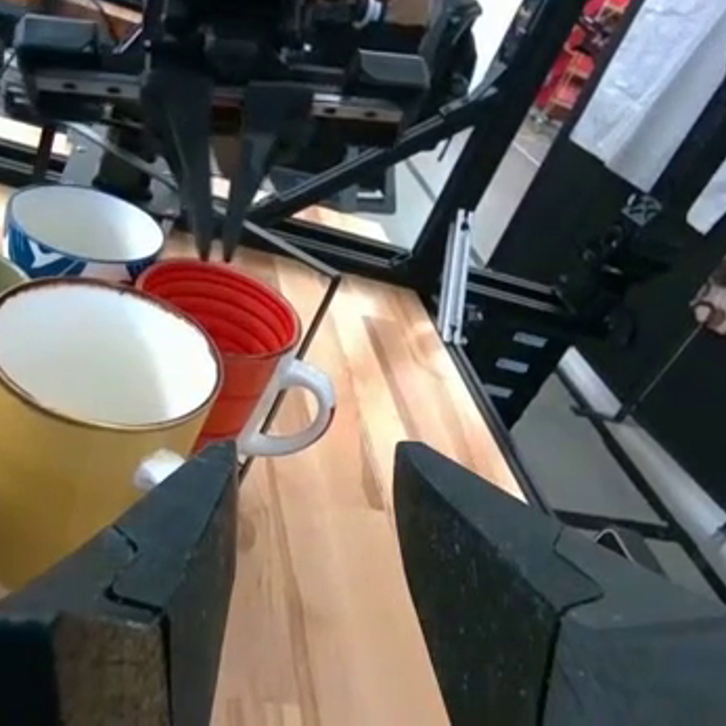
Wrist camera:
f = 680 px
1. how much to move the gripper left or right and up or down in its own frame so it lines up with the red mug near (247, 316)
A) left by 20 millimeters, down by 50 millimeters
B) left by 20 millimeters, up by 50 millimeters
A
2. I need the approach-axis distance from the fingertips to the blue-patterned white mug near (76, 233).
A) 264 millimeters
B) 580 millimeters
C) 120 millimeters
A
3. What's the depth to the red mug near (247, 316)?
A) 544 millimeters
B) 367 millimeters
B
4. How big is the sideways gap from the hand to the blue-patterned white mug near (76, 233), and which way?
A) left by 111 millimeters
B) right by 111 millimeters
A
